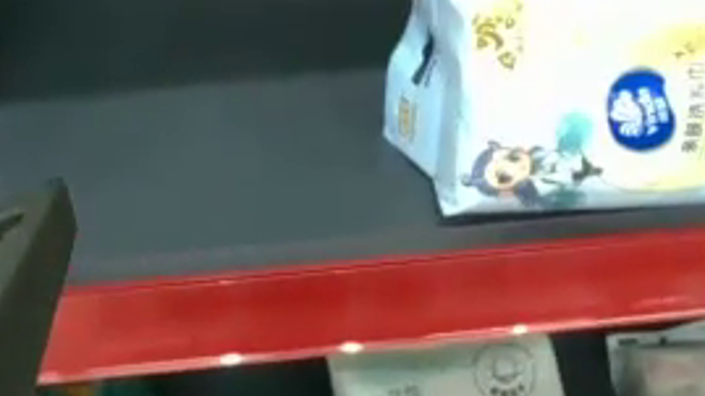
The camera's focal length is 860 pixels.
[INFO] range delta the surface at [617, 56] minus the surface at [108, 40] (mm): -160
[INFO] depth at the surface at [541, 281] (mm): 357
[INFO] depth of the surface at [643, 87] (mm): 324
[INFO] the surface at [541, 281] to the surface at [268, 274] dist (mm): 113
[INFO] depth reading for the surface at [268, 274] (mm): 343
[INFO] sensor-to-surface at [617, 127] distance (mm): 330
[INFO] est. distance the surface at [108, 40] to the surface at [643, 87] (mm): 292
